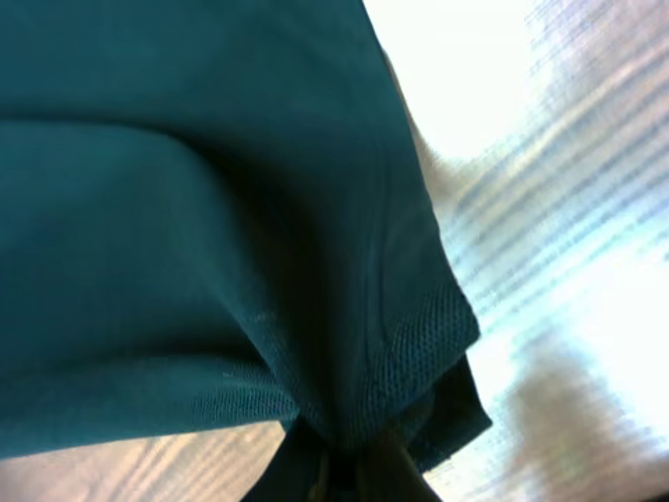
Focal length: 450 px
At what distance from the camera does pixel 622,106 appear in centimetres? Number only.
19.2
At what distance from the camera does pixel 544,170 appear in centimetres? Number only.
21.0
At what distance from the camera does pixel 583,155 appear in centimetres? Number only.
20.3
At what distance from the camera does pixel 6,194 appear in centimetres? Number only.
30.6
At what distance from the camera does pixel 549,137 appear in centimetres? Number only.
20.4
